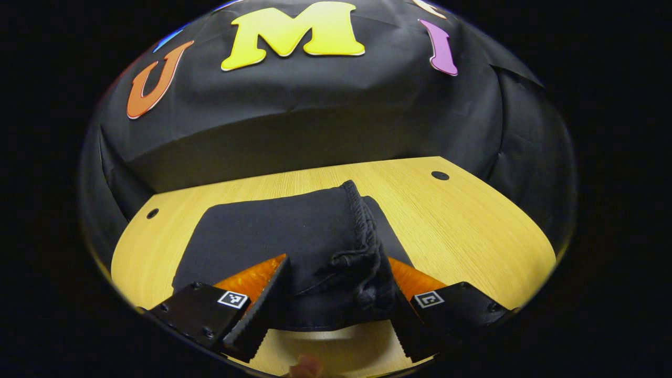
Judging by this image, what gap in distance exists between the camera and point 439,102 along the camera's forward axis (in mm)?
366

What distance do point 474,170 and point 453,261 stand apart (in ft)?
2.322

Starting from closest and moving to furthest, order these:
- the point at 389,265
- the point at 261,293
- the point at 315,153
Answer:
the point at 261,293 < the point at 389,265 < the point at 315,153

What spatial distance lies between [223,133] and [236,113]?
0.201 feet

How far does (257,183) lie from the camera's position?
39.2 cm

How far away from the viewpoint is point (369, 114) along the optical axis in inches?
14.39

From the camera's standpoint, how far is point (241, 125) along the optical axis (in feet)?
1.026

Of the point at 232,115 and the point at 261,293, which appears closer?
the point at 261,293

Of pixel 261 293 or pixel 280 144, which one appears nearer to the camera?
pixel 261 293

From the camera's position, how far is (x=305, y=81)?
0.938ft

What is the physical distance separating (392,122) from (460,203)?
284 millimetres

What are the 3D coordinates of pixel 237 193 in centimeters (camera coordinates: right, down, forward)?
(-23.9, 0.3, 36.4)

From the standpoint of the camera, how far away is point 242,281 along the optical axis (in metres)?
0.091

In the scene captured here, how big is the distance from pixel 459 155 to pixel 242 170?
0.757 metres

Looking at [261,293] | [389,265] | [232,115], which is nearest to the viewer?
[261,293]

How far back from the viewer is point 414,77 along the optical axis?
31.1 cm

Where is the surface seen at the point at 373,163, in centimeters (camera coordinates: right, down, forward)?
(10.6, -8.9, 43.5)

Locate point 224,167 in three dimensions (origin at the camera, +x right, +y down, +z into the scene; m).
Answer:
(-0.288, -0.075, 0.369)

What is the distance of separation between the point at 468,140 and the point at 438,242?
0.580 metres

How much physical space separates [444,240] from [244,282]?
0.811 ft

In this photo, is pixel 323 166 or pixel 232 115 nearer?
pixel 232 115

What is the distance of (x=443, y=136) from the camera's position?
449mm

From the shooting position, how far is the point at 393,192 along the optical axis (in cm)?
30.9
